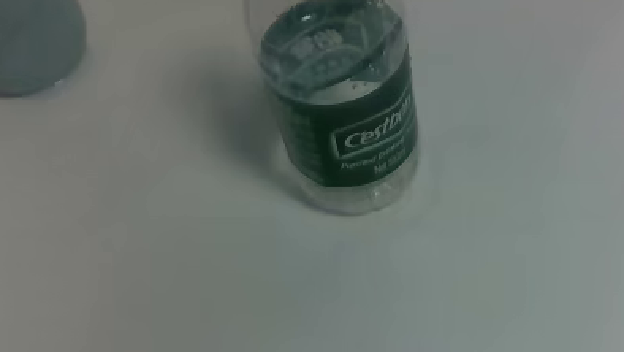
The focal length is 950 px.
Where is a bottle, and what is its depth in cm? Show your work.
Pixel: (323, 3)
Endpoints: (253, 38), (403, 13)
Size in pixels = sqrt((403 - 253)^2 + (38 - 13)^2) = 152 px
Physical size ≈ 5.6 cm
Depth = focal length * physical size / size in pixels = 950 * 5.6 / 152 = 35.0 cm
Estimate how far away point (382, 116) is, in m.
0.367
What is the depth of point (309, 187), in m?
0.411
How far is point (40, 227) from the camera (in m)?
0.427
